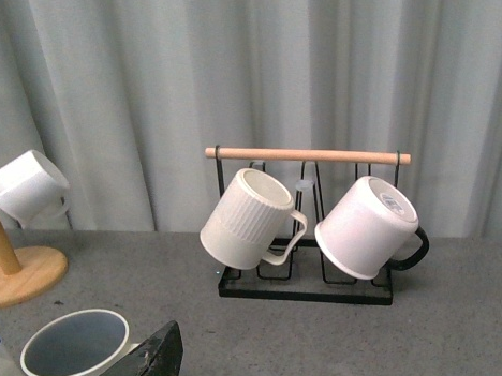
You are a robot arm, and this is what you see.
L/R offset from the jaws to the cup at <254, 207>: 7.4 cm to the left
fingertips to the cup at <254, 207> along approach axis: 34.4 cm
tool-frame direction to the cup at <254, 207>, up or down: down
